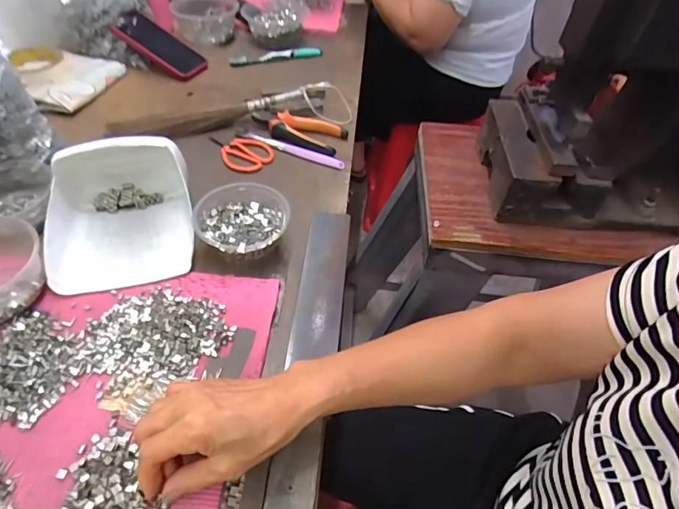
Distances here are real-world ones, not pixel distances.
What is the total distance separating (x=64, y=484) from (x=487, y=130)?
0.688 m

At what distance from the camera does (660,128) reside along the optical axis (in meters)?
0.550

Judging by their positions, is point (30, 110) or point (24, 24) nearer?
point (30, 110)

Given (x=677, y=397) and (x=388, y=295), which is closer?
(x=677, y=397)

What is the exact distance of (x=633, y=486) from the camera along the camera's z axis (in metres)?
0.270

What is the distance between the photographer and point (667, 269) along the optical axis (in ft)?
0.982

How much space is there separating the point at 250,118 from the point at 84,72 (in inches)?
12.54

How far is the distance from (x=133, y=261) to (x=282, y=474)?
0.288m

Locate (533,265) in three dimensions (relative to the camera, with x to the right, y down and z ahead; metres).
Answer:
(0.274, 0.016, 0.626)

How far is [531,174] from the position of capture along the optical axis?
1.904 feet

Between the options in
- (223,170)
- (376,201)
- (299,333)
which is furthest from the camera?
(376,201)

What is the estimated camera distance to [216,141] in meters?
0.665

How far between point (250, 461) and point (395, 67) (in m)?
1.098

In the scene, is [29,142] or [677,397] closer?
[677,397]

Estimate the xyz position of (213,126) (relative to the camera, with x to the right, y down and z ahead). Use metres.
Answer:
(-0.199, -0.202, 0.679)

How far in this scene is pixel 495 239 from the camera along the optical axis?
1.988ft

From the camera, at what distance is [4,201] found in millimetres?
530

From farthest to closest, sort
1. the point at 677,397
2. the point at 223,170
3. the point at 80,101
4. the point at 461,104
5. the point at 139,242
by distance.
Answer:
the point at 461,104
the point at 80,101
the point at 223,170
the point at 139,242
the point at 677,397

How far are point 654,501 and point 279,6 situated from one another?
3.587 feet

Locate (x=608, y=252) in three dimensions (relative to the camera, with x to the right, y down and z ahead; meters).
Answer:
(0.369, -0.003, 0.607)

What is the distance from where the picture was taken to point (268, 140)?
2.168ft

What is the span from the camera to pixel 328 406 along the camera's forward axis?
1.108 feet

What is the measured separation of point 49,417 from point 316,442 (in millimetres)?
230
